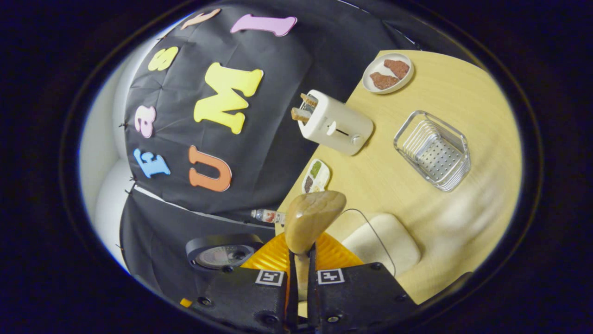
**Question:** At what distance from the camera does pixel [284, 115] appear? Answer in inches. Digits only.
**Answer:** 24.6

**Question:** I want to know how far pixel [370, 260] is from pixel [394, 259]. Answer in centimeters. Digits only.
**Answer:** 5.2

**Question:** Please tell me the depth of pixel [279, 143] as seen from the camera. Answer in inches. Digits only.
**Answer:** 28.1

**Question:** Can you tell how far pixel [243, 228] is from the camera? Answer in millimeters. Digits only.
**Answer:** 987

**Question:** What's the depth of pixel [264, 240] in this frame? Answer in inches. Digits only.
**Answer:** 38.2

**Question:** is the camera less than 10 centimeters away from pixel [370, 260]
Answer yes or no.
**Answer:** No

